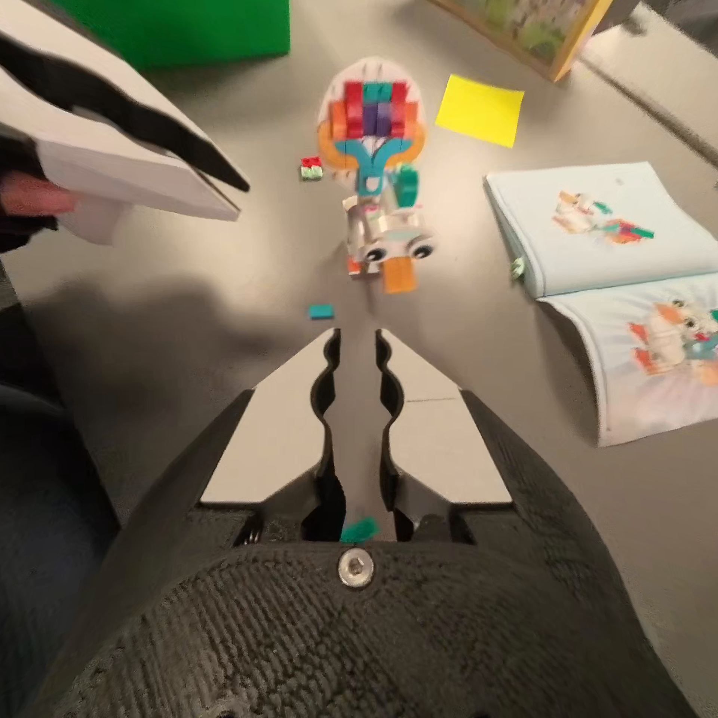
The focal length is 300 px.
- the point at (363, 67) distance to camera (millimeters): 152
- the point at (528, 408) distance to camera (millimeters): 205
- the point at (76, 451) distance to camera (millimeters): 176
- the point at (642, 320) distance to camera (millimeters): 204
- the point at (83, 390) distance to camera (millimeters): 184
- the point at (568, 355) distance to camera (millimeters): 221
